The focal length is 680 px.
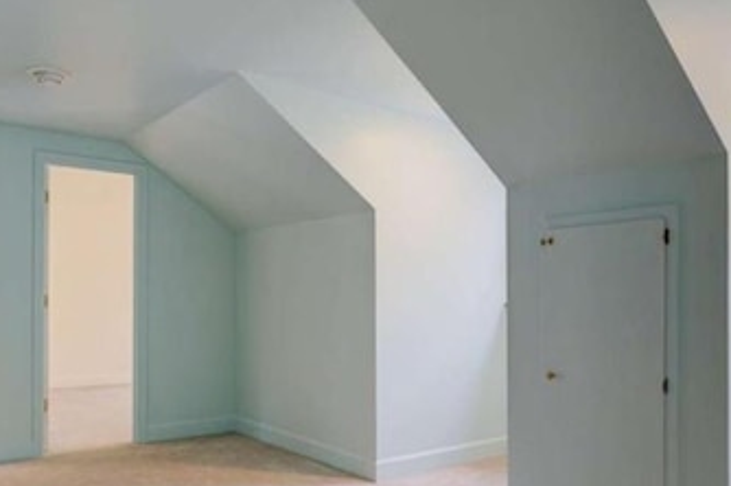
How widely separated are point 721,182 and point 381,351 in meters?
2.32

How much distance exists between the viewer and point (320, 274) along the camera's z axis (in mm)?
4777

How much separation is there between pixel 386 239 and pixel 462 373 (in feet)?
3.57

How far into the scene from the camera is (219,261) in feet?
19.3

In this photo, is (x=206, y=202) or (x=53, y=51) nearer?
(x=53, y=51)

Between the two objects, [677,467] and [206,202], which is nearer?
[677,467]

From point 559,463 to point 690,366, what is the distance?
785 mm

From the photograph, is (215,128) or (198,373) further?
(198,373)

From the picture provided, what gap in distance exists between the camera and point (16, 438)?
16.2ft

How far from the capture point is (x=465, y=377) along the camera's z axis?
15.0ft

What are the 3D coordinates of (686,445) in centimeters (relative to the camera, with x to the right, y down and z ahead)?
(124, 78, 244)

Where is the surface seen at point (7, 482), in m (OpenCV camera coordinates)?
(-2.15, 1.47, 4.28)

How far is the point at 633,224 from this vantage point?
2.71 meters

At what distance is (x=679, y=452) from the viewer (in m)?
2.46

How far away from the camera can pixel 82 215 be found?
904 centimetres

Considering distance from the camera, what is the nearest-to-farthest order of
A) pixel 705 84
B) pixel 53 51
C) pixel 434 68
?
pixel 705 84, pixel 434 68, pixel 53 51

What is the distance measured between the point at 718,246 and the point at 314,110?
2.49 meters

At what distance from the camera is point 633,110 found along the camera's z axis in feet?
8.33

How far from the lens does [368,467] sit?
4132mm

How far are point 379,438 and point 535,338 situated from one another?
4.81 feet

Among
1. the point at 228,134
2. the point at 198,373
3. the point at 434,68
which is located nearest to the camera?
the point at 434,68

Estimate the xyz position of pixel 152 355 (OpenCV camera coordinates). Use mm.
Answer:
(-1640, 902, 5490)

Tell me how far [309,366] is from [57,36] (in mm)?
2489
